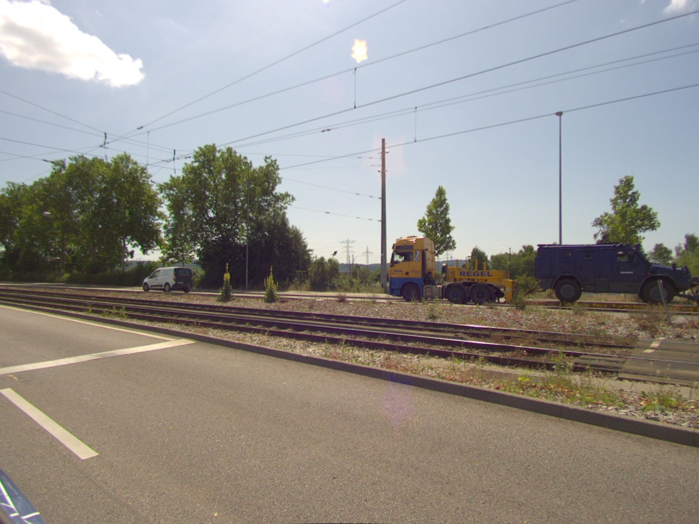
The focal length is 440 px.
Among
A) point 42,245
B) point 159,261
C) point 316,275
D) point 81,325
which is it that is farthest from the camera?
point 42,245

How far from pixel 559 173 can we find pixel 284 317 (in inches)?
909

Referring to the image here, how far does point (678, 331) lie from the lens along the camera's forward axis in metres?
10.5

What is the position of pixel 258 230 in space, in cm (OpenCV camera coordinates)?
(-862, -292, 4121)

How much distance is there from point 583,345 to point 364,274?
30.0m

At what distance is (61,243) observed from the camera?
69285 mm

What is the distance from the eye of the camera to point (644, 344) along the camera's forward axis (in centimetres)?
877

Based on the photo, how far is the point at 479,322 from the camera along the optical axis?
44.9ft

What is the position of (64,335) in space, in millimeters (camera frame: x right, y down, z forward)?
(-6211, 1554, 9360)

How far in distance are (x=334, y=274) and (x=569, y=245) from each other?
20.2 metres

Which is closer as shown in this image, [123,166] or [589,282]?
[589,282]

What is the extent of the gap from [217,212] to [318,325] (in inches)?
1248

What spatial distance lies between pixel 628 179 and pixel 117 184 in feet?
180

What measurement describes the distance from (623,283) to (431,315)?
11.7 meters

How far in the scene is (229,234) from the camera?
4366 cm

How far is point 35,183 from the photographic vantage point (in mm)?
54911

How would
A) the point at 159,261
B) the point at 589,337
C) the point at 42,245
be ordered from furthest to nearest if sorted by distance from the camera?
the point at 42,245 → the point at 159,261 → the point at 589,337

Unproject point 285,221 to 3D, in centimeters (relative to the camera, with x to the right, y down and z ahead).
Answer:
(-591, -365, 3991)

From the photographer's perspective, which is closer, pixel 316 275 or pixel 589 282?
pixel 589 282

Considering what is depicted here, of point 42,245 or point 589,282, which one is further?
point 42,245

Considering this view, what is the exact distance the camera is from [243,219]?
143ft

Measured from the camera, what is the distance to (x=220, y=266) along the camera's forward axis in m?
43.5

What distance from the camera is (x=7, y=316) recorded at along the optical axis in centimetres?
1320
